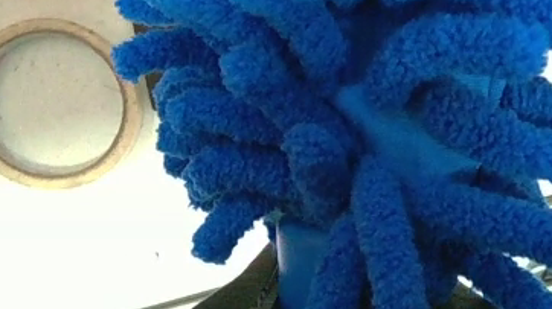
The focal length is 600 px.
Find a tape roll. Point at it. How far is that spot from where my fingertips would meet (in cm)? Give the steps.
Where the fingertips would meet: pixel (347, 243), depth ≈ 14.9 cm
Tape roll: pixel (51, 180), depth ≈ 32.4 cm
Ahead = object depth − fingertip depth = 32.4 − 14.9 = 17.5 cm
Right of the fingertips ≈ -16.3 cm
Down from the fingertips ≈ -1.3 cm
Distance = √(ahead² + right² + down²) = √(17.5² + (-16.3)² + (-1.3)²) = 24.0 cm
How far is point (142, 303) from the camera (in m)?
0.341
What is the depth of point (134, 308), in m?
0.340
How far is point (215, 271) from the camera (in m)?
0.343
